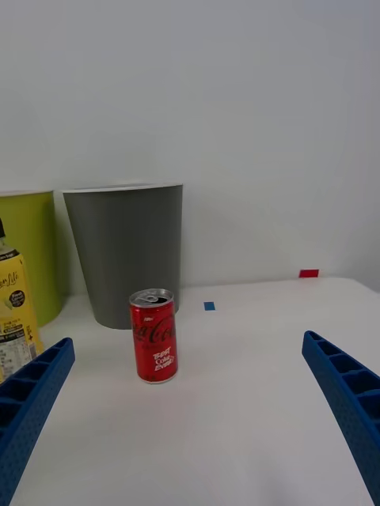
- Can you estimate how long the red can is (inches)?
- Approximately 4.5 inches.
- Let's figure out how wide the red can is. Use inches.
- Approximately 2.0 inches.
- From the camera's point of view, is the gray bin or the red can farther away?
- The gray bin.
